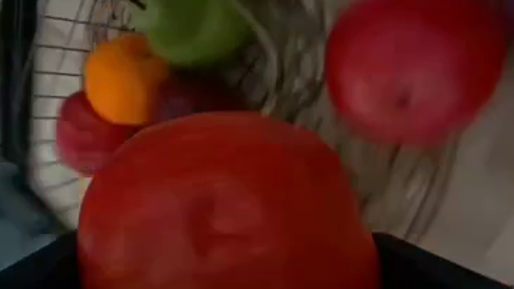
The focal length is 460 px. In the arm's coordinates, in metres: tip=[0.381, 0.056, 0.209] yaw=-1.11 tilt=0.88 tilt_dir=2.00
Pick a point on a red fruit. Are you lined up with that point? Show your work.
Red fruit: at (227, 251)
Spot straight below the gripper: (236, 255)
Offset right in the picture ~ 0.018 m
Offset up in the picture ~ 0.016 m
Picture right, in the arm's axes = (cos(yaw), sin(yaw)) = (cos(-1.11), sin(-1.11)) = (0.445, -0.896)
Picture up, in the arm's axes = (-sin(yaw), cos(yaw)) = (0.896, 0.445)
Move = offset right * picture right + offset up * picture up = 0.018 * (0.445, -0.896) + 0.016 * (0.896, 0.445) = (0.022, -0.009) m
Goal = tip + move = (0.381, 0.056) + (0.022, -0.009) = (0.403, 0.047) m
Distance to move = sqrt(0.022**2 + (-0.009)**2) = 0.024 m
Lined up (within 0.02 m)? 0.024 >= 0.02, so no
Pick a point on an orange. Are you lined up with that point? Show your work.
Orange: at (127, 74)
Spot straight below the gripper: (236, 255)
Offset right in the picture ~ -0.236 m
Offset up in the picture ~ 0.017 m
Picture right, in the arm's axes = (cos(yaw), sin(yaw)) = (cos(-1.11), sin(-1.11)) = (0.445, -0.896)
Picture up, in the arm's axes = (-sin(yaw), cos(yaw)) = (0.896, 0.445)
Move = offset right * picture right + offset up * picture up = -0.236 * (0.445, -0.896) + 0.017 * (0.896, 0.445) = (-0.090, 0.219) m
Goal = tip + move = (0.381, 0.056) + (-0.090, 0.219) = (0.291, 0.275) m
Distance to move = sqrt((-0.090)**2 + 0.219**2) = 0.237 m
Lined up (within 0.02 m)? 0.237 >= 0.02, so no
